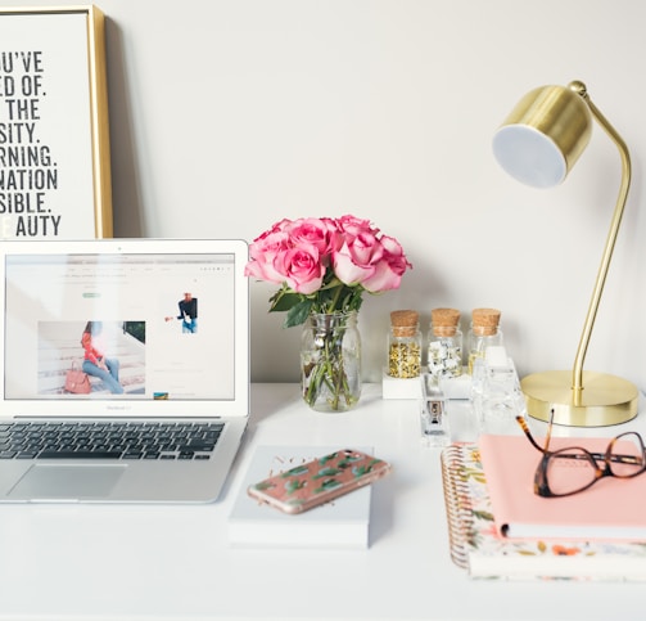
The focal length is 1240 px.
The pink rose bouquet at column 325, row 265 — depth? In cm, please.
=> 155.5 centimeters.
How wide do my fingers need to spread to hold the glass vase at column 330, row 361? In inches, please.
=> 3.0 inches.
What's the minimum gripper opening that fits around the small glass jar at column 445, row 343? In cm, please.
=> 4.5 centimeters.
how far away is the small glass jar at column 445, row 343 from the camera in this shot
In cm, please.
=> 166.0 centimeters.
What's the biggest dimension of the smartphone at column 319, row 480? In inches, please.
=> 6.0 inches.
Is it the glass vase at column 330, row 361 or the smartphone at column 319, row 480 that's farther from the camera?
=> The glass vase.
